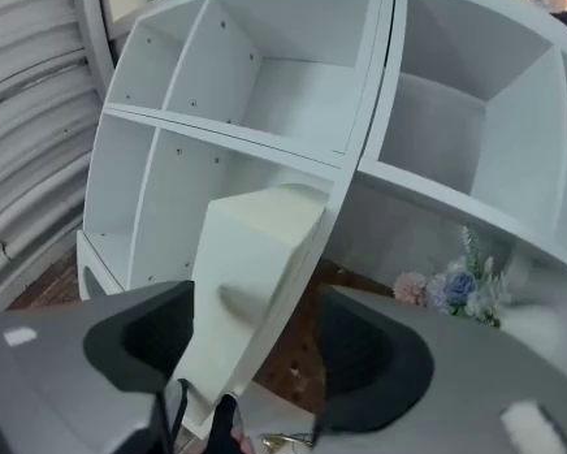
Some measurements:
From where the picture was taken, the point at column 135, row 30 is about 268 mm away.
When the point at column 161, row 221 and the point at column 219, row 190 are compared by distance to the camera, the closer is the point at column 161, row 221.
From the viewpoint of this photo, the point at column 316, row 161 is 203 mm away.
